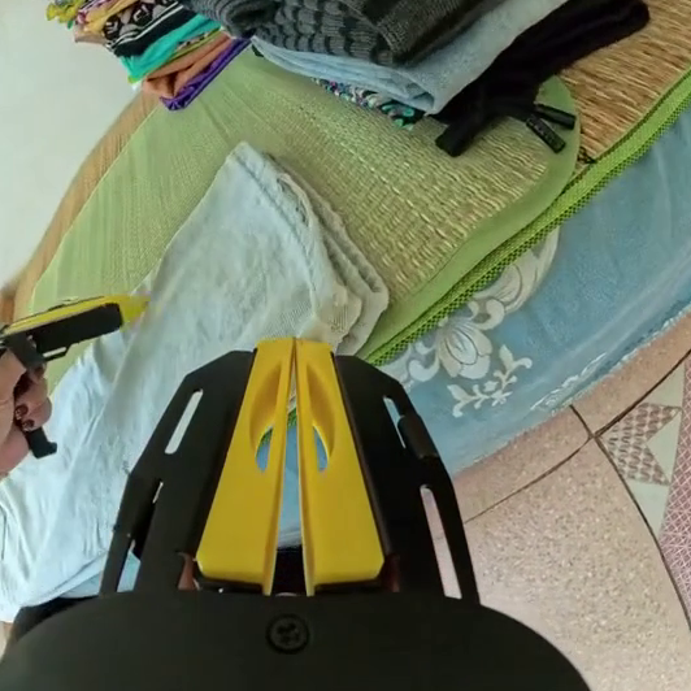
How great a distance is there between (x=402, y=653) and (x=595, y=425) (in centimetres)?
73.6

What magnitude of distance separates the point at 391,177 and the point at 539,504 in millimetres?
653

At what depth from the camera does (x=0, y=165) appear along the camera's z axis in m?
0.631

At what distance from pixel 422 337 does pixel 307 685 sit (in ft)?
0.590

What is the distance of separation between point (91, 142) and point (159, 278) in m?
0.811

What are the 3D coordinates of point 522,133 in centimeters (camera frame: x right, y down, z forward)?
(11.2, -12.8, 19.1)

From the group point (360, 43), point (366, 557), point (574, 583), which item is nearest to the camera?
point (366, 557)

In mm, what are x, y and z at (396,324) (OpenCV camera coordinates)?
(28, -12, 200)

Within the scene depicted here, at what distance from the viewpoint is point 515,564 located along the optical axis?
592 mm

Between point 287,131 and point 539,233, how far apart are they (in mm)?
254

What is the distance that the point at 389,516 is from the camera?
0.068 metres

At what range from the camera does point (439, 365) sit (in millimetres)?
207

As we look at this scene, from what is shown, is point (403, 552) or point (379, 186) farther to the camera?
point (379, 186)

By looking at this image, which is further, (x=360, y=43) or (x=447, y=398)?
(x=447, y=398)

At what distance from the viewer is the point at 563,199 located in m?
0.170

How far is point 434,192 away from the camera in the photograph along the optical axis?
0.662 feet

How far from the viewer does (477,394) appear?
0.741 ft

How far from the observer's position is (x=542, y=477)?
62.3 centimetres

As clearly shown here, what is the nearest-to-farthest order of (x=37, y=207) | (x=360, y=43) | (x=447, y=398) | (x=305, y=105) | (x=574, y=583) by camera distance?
(x=360, y=43) → (x=447, y=398) → (x=305, y=105) → (x=574, y=583) → (x=37, y=207)

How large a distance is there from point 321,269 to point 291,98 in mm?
250

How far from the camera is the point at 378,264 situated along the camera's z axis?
0.220 meters

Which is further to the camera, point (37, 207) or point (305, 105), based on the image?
point (37, 207)

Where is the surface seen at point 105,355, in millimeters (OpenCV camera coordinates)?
(-278, 10, 366)
